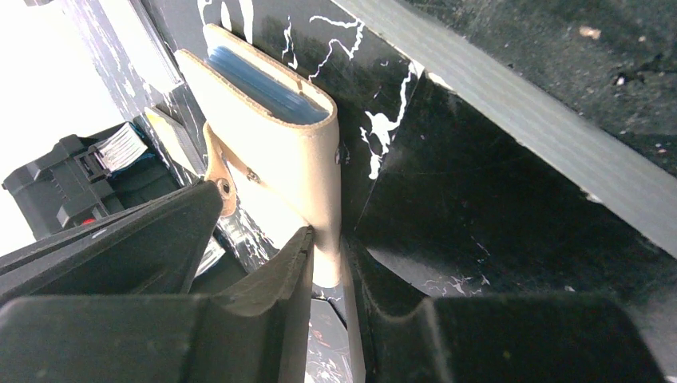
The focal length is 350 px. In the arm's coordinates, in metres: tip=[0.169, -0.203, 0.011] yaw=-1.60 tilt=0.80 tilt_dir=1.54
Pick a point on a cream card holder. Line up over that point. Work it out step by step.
Cream card holder: at (275, 149)
Spot straight below the gripper: (327, 235)
Offset right in the image ~ -0.013 m
Offset up in the image ~ 0.048 m
Image right, in the arm's axes = (cos(yaw), sin(yaw)) = (cos(-1.60), sin(-1.60)) = (-0.029, -1.000)
Image up, in the arm's axes = (-sin(yaw), cos(yaw)) = (1.000, -0.029)
Move = offset right * image right + offset up * image up = -0.013 * (-0.029, -1.000) + 0.048 * (1.000, -0.029) = (0.048, 0.012) m
New position = tip + move = (0.169, -0.203) + (0.048, 0.012) = (0.217, -0.191) m
Length of the move = sqrt(0.048**2 + 0.012**2) = 0.049 m
Lined up already (within 0.02 m)? 0.049 >= 0.02, so no
